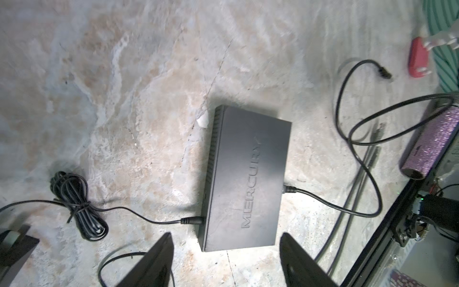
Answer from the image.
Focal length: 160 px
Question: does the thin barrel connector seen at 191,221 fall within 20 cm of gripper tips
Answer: Yes.

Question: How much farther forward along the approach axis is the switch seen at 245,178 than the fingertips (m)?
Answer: 0.098 m.

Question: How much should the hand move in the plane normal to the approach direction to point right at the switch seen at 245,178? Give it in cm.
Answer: 2.6 cm to the right, 3.2 cm down.

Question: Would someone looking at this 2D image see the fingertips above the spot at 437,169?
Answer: No.

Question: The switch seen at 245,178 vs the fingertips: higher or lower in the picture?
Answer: Higher.

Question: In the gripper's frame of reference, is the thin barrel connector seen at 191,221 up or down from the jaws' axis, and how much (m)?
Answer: 0.068 m down.

